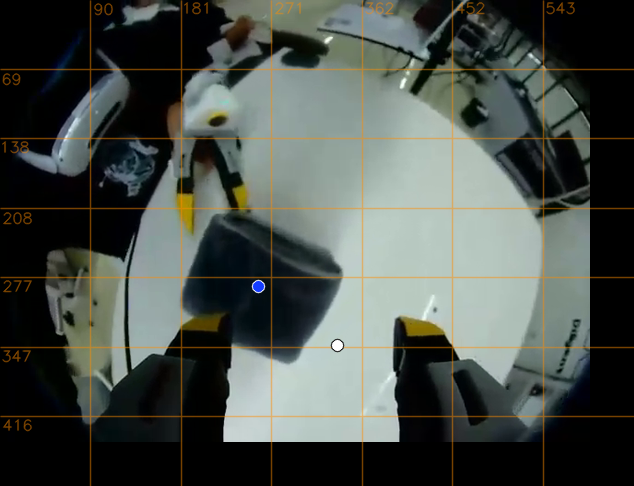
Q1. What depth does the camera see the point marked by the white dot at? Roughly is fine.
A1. Depth: 269 mm.

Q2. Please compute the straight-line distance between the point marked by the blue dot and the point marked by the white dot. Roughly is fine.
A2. It's about 166 mm.

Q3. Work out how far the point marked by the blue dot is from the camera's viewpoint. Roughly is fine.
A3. 219 mm or so.

